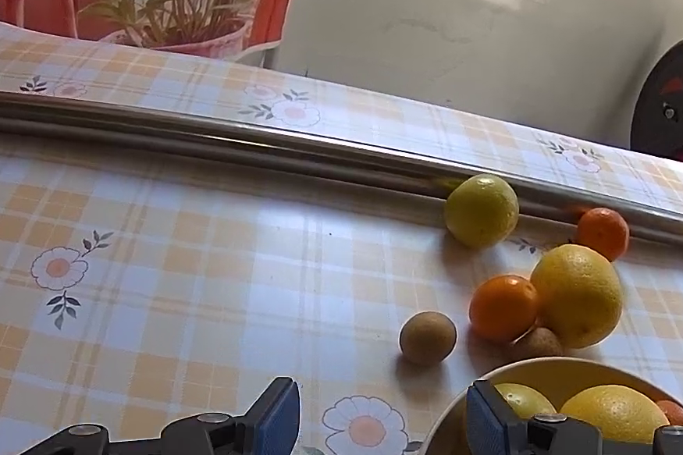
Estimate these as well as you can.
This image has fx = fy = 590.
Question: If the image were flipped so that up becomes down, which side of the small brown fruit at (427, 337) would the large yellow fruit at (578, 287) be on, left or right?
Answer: Right

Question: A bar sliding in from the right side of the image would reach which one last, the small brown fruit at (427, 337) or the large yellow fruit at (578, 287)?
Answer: The small brown fruit

